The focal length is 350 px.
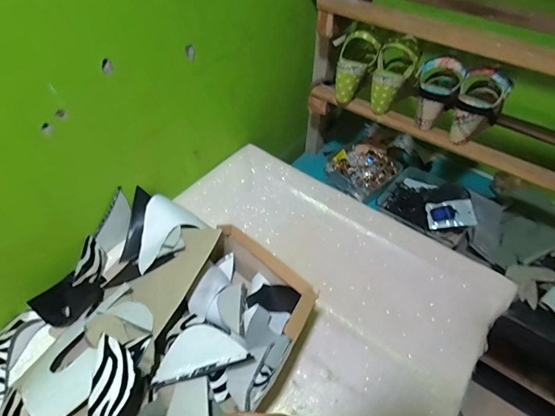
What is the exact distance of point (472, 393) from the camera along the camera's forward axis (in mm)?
1207

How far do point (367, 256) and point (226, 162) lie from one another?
37.6 centimetres

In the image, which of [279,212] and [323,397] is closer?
[323,397]

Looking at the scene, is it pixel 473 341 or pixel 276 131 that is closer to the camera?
pixel 473 341

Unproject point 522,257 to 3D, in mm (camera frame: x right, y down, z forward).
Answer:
(553, 111, 799)

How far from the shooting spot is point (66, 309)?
54.7 cm

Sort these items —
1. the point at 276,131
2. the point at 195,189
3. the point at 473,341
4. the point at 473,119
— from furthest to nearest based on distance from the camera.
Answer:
the point at 276,131
the point at 195,189
the point at 473,119
the point at 473,341

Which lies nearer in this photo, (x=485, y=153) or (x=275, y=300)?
(x=275, y=300)

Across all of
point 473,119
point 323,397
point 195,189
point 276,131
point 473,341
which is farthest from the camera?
point 276,131

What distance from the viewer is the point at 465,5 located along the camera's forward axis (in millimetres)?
695

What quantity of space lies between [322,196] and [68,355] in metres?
0.508

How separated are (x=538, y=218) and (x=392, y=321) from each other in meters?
0.484

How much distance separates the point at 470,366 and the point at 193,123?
62.7 cm

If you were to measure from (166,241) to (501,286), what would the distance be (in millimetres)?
584

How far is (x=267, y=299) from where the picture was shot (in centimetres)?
55.5

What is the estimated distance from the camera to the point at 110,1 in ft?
1.676

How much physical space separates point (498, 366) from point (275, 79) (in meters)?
0.997

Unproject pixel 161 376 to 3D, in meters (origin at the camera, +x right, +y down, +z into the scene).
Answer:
(-0.151, 0.219, 0.461)

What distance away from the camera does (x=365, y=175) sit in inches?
35.69

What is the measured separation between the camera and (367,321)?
0.584 metres

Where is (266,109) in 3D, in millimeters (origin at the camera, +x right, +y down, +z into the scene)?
(-25, -234, 841)

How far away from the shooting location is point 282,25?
2.433 feet

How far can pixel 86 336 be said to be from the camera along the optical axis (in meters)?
0.491
